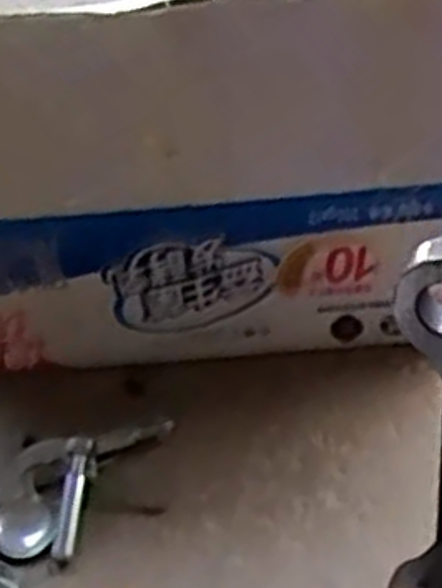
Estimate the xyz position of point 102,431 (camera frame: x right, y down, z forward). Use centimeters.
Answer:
(-6.2, 7.1, 57.3)

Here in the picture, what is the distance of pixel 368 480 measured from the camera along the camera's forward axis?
53.5 centimetres

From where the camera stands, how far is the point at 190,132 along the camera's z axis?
491mm

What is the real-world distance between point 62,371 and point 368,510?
18.8 cm

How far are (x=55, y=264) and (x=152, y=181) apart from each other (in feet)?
0.250

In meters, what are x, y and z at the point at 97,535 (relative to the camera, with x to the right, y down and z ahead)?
(-0.059, 0.115, 0.532)

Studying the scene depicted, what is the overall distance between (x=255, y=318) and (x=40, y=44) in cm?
19.6

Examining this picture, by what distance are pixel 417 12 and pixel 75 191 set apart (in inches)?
7.25

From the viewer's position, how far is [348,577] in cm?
50.0

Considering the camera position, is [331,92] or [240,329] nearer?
[331,92]

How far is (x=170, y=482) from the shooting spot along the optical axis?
21.42 inches

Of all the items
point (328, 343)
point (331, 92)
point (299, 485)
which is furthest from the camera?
point (328, 343)

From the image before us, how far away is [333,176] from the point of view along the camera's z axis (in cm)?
51.7

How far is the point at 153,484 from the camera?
0.546 metres

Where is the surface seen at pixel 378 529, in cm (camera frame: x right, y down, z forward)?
(7.5, 11.1, 51.6)

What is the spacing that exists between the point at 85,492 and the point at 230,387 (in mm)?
95

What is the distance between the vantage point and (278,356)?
60.1 cm

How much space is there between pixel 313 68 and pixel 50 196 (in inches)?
5.62

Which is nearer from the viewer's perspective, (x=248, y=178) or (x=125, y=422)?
(x=248, y=178)

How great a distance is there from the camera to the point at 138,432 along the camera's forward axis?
0.567m

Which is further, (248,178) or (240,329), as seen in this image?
(240,329)

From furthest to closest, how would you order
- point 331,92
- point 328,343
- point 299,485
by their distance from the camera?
1. point 328,343
2. point 299,485
3. point 331,92

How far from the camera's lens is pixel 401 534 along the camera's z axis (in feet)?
1.682
